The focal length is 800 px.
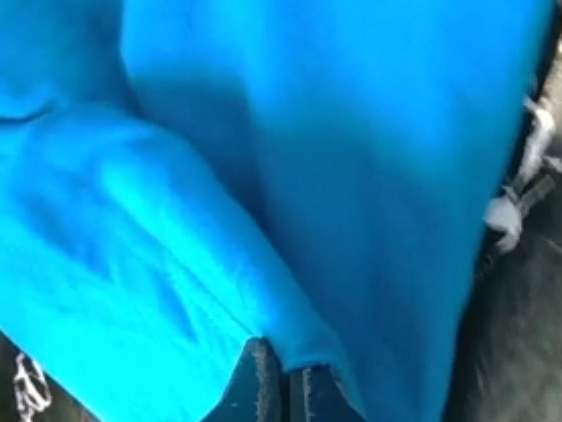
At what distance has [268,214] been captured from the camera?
18.8cm

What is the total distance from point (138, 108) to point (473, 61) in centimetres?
9.0

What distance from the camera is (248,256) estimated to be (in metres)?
0.161

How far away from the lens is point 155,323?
0.633ft

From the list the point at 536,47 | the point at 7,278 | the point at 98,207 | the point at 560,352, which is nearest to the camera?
the point at 536,47

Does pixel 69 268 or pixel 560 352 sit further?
pixel 69 268

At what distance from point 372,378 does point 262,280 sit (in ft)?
0.153

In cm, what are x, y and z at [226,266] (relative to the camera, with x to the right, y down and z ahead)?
(-1.1, 1.1, 16.0)

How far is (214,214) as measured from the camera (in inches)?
6.75

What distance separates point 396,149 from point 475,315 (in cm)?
4.3

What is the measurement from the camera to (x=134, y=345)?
7.94 inches

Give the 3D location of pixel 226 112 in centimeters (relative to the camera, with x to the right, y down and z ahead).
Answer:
(-1.3, -2.3, 18.9)

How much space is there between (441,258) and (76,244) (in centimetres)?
9.0

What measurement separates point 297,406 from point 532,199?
0.077 m

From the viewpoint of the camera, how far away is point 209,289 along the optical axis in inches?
6.60

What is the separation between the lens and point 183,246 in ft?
0.561

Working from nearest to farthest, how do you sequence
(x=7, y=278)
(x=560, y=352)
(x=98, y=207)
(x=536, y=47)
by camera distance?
(x=536, y=47) < (x=560, y=352) < (x=98, y=207) < (x=7, y=278)

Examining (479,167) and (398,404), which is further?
(398,404)

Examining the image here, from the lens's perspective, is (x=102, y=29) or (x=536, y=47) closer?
(x=536, y=47)

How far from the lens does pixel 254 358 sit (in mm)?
126

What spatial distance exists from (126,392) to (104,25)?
0.321 ft

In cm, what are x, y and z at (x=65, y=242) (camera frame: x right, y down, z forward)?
(-5.4, 0.8, 20.0)

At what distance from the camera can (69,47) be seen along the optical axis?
21.0cm
